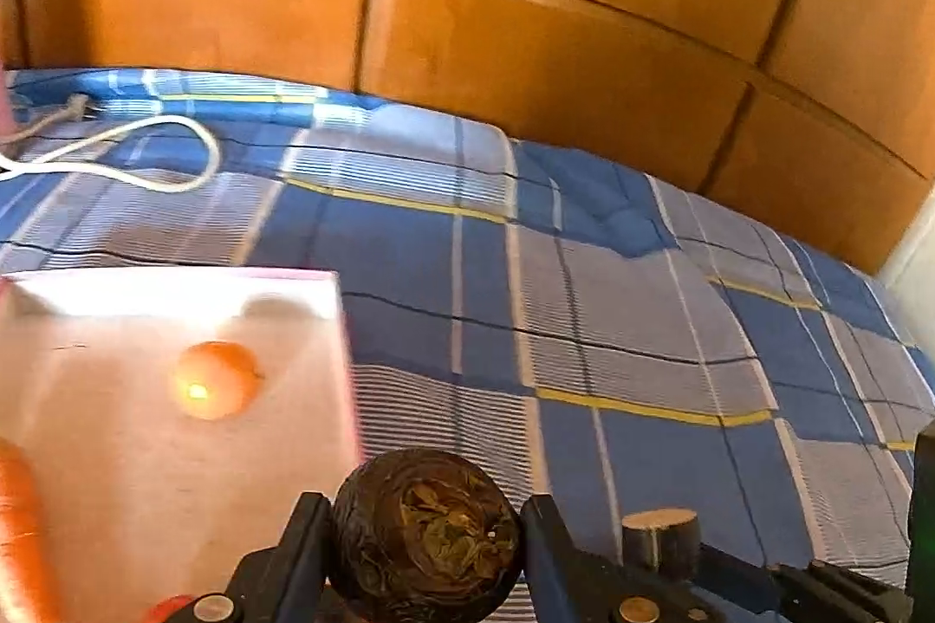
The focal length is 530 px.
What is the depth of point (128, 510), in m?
0.184
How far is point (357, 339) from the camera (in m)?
0.277
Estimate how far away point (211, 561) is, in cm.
18.1
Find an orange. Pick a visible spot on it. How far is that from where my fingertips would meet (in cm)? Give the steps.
Where the fingertips would meet: pixel (422, 505), depth ≈ 13.1 cm
Orange: pixel (218, 378), depth ≈ 20.8 cm
Ahead = object depth − fingertip depth = 20.8 − 13.1 = 7.7 cm
Right of the fingertips ≈ -8.4 cm
Down from the fingertips ≈ -3.0 cm
Straight-line distance = √(ahead² + right² + down²) = √(7.7² + (-8.4)² + (-3.0)²) = 11.8 cm
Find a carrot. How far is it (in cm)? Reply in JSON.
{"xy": [2, 491], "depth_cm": 14.6}
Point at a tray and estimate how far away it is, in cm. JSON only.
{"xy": [156, 499], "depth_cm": 19.1}
